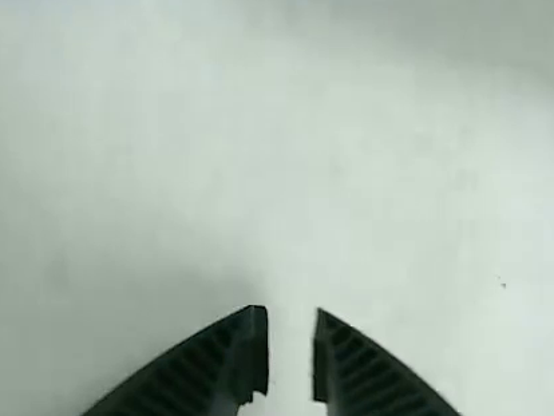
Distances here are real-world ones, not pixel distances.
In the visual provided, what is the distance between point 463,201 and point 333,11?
0.057 m

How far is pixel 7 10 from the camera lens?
14.1 centimetres

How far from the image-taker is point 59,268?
5.26 inches

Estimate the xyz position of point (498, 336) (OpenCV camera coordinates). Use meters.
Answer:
(0.055, 0.032, 0.146)

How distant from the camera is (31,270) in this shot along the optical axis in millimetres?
133

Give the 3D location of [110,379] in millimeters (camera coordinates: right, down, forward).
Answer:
(-36, 37, 132)

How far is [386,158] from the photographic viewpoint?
149 millimetres

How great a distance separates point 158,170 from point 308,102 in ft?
0.130

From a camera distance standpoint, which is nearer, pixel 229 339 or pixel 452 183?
pixel 229 339

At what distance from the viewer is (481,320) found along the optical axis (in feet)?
0.480

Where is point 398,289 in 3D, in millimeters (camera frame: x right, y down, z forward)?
(29, 20, 144)

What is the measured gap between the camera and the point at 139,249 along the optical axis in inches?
5.39

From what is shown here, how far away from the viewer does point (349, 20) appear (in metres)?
0.153

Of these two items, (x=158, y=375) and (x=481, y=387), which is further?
(x=481, y=387)

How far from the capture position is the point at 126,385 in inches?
4.04

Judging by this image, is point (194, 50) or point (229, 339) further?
point (194, 50)

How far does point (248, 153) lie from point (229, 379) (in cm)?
5.6

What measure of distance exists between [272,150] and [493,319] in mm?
69

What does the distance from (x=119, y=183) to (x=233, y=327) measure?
4.3 cm

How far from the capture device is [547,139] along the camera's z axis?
156 mm

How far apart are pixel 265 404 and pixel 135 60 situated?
85mm
